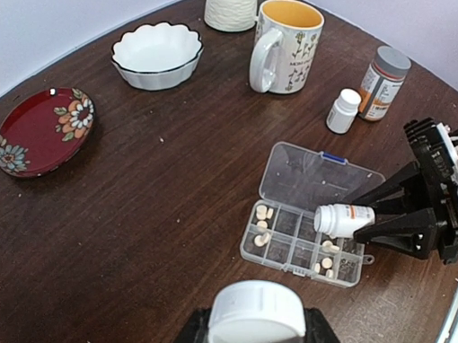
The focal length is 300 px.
After spinning the image a full circle, would the grey cap near x=391, y=61 lie left or right of centre?
right
If the robot's rightward approach in the camera view was meant to end in line with the white bottle near x=346, y=106, which error did it make, stopped short or overshot?
stopped short
